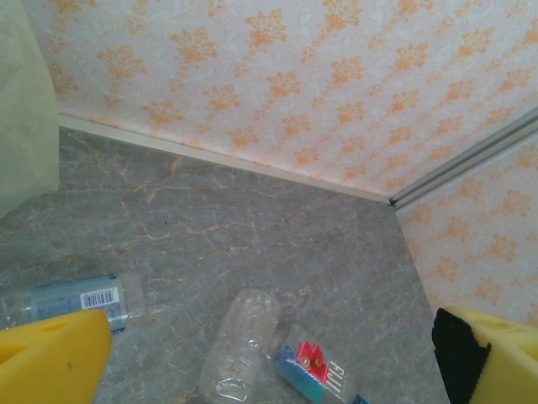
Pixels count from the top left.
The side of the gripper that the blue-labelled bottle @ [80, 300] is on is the left.
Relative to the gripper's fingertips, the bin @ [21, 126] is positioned 104 millimeters left, 41 millimeters up and 67 millimeters forward.
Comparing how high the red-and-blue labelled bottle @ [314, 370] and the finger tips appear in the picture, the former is lower.
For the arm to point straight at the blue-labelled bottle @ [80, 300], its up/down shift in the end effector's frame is 142 millimeters down.
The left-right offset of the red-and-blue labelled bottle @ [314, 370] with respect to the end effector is 57 millimeters right.
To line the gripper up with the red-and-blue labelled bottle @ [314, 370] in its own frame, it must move 292 millimeters down.
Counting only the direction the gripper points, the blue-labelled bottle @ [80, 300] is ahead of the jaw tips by 162 millimeters.
